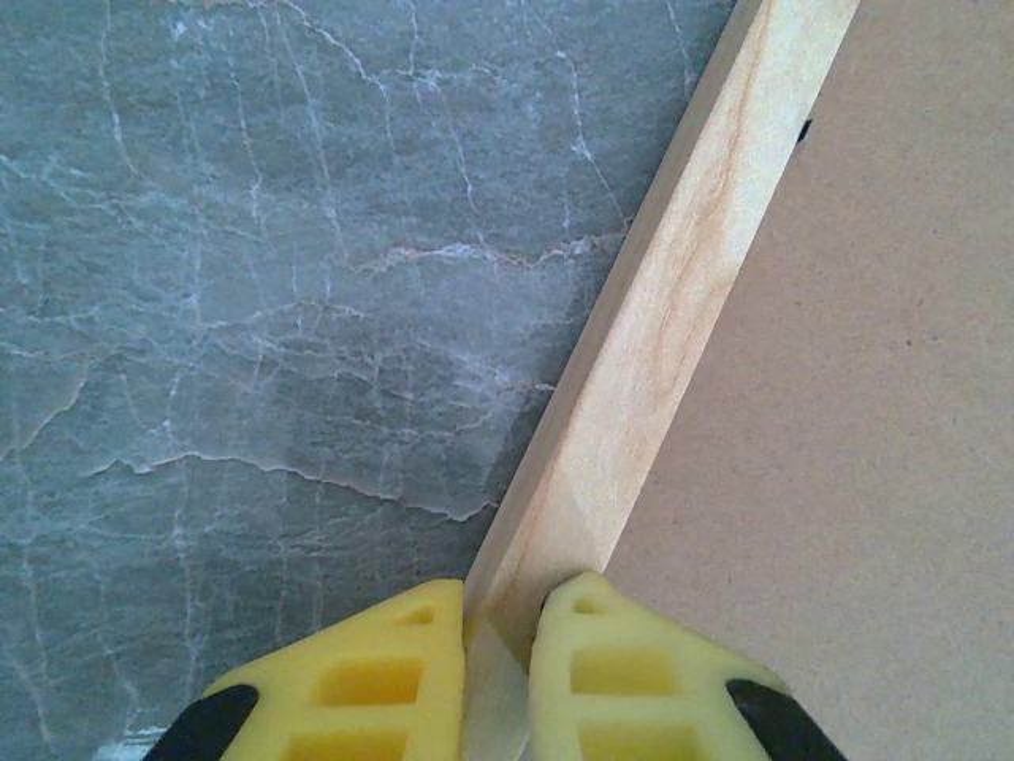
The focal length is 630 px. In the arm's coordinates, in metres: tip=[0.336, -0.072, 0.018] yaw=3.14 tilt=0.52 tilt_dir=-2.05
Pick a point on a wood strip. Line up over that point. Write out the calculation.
Wood strip: at (575, 487)
Going straight down, the gripper lands at: (507, 612)
Gap right in the image ~ 0.009 m
Gap up in the image ~ 0.019 m
Image right, in the arm's axes = (cos(yaw), sin(yaw)) = (cos(3.14), sin(3.14)) = (-1.000, 0.002)
Image up, in the arm's axes = (-sin(yaw), cos(yaw)) = (-0.002, -1.000)
Move = gap right * image right + gap up * image up = 0.009 * (-1.000, 0.002) + 0.019 * (-0.002, -1.000) = (-0.009, -0.019) m
New position = tip + move = (0.336, -0.072) + (-0.009, -0.019) = (0.327, -0.091) m
Length of the move = sqrt((-0.009)**2 + (-0.019)**2) = 0.021 m
Lined up before the move (within 0.02 m)? 0.021 >= 0.02, so no
